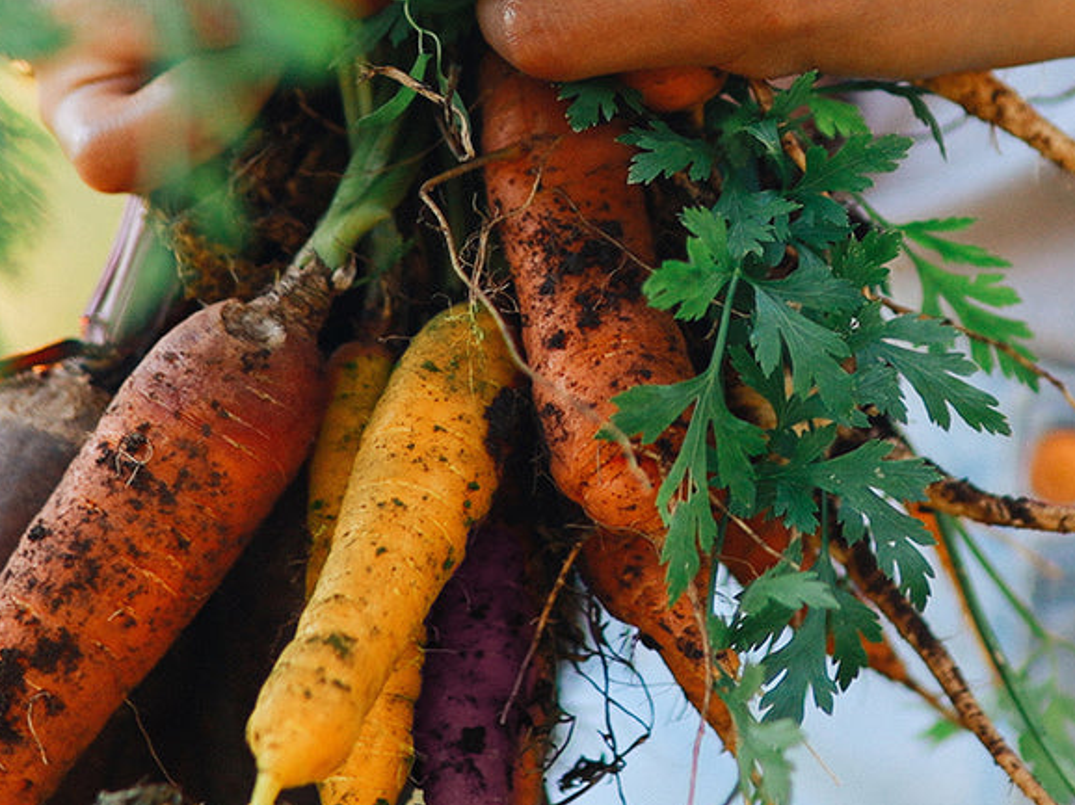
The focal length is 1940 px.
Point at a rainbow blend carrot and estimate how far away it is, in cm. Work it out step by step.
Pixel: (592, 348)
Edges: (525, 75), (726, 733)
Size in the image = √((726 - 525)² + (733 - 75)²) = 688 px
Physical size ≈ 11.8 cm
Depth = focal length × physical size / size in the image = 1940 × 11.8 / 688 = 33.3 cm
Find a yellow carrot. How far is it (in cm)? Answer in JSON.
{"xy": [382, 560], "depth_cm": 31.4}
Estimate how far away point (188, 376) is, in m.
0.33
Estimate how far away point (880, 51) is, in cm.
32.8
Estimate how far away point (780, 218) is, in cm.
30.8
